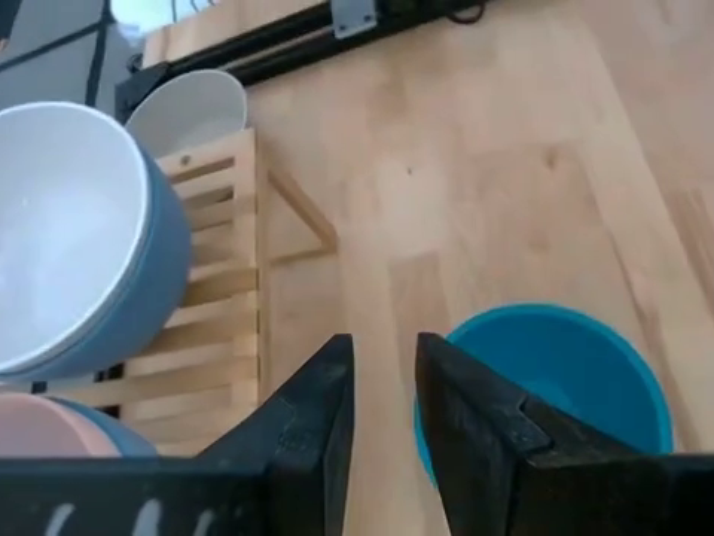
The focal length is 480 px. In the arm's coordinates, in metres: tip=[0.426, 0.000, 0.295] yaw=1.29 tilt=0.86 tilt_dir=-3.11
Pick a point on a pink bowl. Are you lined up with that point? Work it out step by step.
Pink bowl: at (8, 425)
Where the gripper would land if lowered straight down: (499, 463)
Error right in the image ≈ -0.190 m
Error up in the image ≈ 0.002 m
Image right, in the arm's axes = (cos(yaw), sin(yaw)) = (cos(1.29), sin(1.29)) = (0.277, 0.961)
Image up, in the arm's axes = (-sin(yaw), cos(yaw)) = (-0.961, 0.277)
Move = error right × image right + error up × image up = -0.190 × (0.277, 0.961) + 0.002 × (-0.961, 0.277) = (-0.055, -0.182) m
Target = tip + move = (0.426, 0.000) + (-0.055, -0.182) = (0.371, -0.182) m
Length of the move = √((-0.055)² + (-0.182)²) = 0.190 m
Lined up (within 0.02 m)? 0.190 ≥ 0.02, so no
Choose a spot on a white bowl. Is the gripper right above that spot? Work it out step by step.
White bowl: at (8, 240)
Where the gripper would land if lowered straight down: (499, 463)
Error right in the image ≈ -0.245 m
Error up in the image ≈ 0.109 m
Image right, in the arm's axes = (cos(yaw), sin(yaw)) = (cos(1.29), sin(1.29)) = (0.277, 0.961)
Image up, in the arm's axes = (-sin(yaw), cos(yaw)) = (-0.961, 0.277)
Move = error right × image right + error up × image up = -0.245 × (0.277, 0.961) + 0.109 × (-0.961, 0.277) = (-0.173, -0.205) m
Target = tip + move = (0.426, 0.000) + (-0.173, -0.205) = (0.253, -0.205) m
Length of the move = √((-0.173)² + (-0.205)²) = 0.268 m
Lined up (within 0.02 m)? 0.268 ≥ 0.02, so no
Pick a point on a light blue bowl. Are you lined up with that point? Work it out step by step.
Light blue bowl: at (540, 343)
Where the gripper would land if lowered straight down: (499, 463)
Error right in the image ≈ 0.041 m
Error up in the image ≈ 0.077 m
Image right, in the arm's axes = (cos(yaw), sin(yaw)) = (cos(1.29), sin(1.29)) = (0.277, 0.961)
Image up, in the arm's axes = (-sin(yaw), cos(yaw)) = (-0.961, 0.277)
Move = error right × image right + error up × image up = 0.041 × (0.277, 0.961) + 0.077 × (-0.961, 0.277) = (-0.063, 0.061) m
Target = tip + move = (0.426, 0.000) + (-0.063, 0.061) = (0.363, 0.061) m
Length of the move = √((-0.063)² + 0.061²) = 0.088 m
Lined up (within 0.02 m)? 0.088 ≥ 0.02, so no
